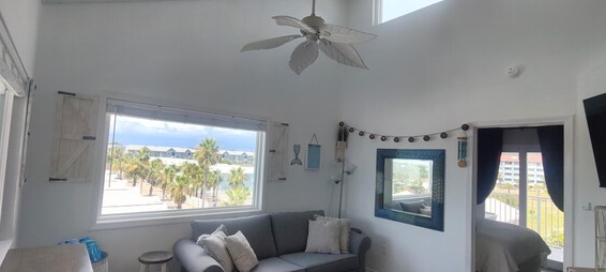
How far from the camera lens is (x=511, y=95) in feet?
10.6

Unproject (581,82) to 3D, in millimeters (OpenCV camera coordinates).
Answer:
(2413, -457, 2753)

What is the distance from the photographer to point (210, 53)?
3.67 meters

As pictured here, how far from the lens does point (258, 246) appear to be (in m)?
3.52

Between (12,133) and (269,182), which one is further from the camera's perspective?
(269,182)

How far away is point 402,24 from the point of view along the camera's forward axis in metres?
4.31

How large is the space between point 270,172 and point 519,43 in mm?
3130

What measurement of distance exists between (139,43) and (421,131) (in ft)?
10.9

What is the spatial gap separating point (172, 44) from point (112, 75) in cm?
69

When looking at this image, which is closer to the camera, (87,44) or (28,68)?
(28,68)

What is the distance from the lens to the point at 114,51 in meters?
3.03

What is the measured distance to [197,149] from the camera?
3.70 metres

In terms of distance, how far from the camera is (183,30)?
11.4 ft

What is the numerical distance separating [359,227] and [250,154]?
74.7 inches

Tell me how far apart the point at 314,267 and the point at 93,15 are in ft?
10.6

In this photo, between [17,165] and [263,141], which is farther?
[263,141]

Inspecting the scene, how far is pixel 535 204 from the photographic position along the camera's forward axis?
5163mm

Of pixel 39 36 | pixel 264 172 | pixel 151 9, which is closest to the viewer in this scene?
pixel 39 36

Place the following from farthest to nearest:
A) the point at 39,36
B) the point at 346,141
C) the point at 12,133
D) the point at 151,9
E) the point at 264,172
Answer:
the point at 346,141 → the point at 264,172 → the point at 151,9 → the point at 39,36 → the point at 12,133

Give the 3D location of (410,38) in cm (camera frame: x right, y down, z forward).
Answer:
(142, -129, 420)

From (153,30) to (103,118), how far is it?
1.03 m

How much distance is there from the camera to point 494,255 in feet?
11.4

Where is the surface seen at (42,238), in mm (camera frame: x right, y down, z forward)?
(-2227, 874, 2668)
